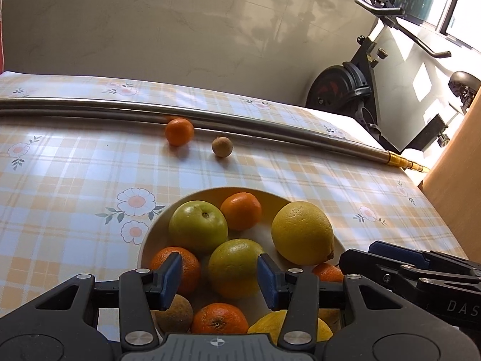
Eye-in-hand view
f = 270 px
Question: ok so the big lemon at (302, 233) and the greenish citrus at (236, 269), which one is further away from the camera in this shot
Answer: the big lemon

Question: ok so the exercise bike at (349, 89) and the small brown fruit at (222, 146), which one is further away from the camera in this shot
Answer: the exercise bike

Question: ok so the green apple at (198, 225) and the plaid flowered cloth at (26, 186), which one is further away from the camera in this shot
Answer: the plaid flowered cloth

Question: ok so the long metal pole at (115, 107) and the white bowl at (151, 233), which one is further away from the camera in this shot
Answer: the long metal pole

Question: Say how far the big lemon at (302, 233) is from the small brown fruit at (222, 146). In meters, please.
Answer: 0.172 meters

